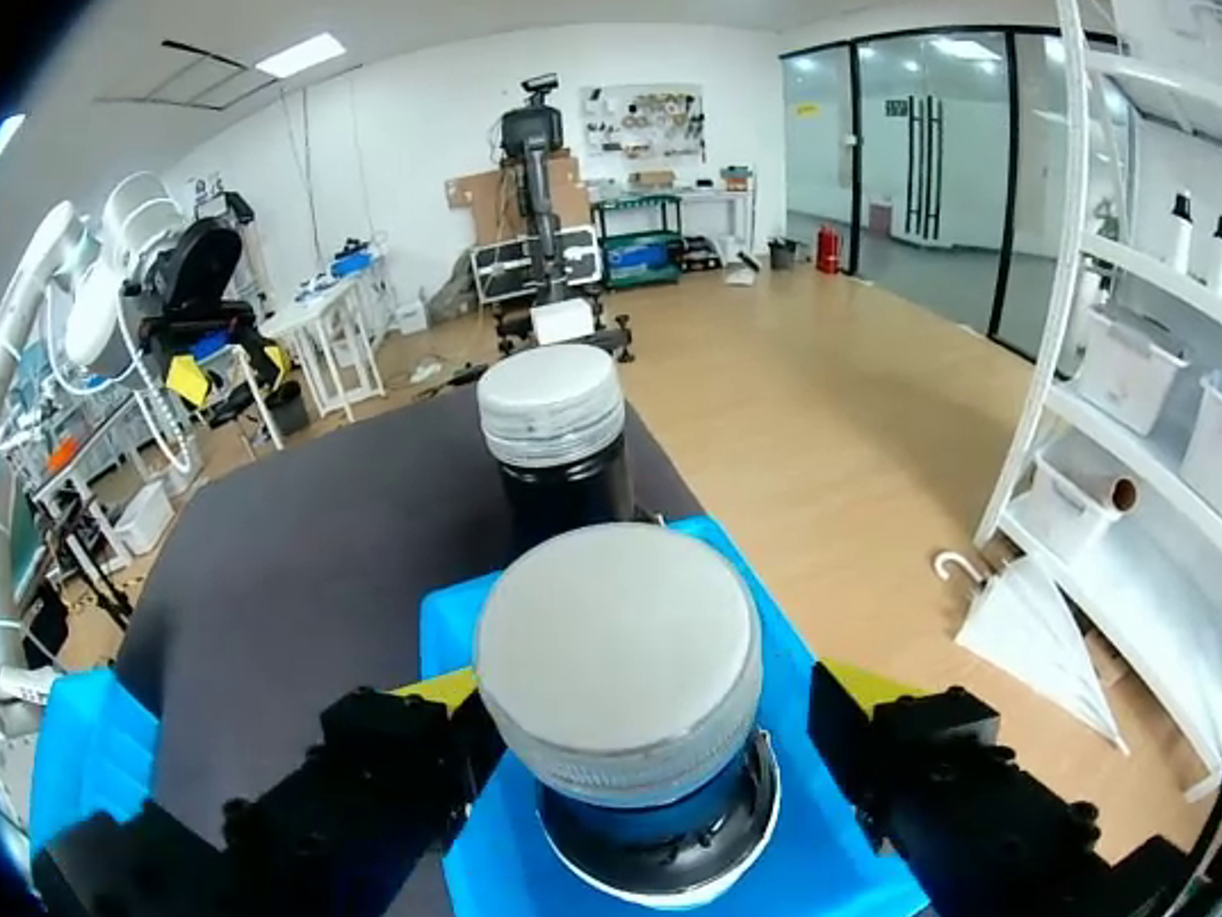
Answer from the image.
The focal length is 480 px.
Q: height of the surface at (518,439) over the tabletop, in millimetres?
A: Its height is 191 mm.
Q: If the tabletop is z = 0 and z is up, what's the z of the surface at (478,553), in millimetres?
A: It's 0 mm up.
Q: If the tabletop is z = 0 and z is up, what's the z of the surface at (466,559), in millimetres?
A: It's 0 mm up.
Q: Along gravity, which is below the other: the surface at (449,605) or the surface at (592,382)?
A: It's the surface at (449,605).
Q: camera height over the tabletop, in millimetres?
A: The camera is at 256 mm.
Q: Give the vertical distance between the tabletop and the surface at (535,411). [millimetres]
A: Its height is 199 mm.
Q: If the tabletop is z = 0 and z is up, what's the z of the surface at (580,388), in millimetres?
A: Its height is 201 mm.
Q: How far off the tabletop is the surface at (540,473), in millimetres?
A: It's 181 mm up.
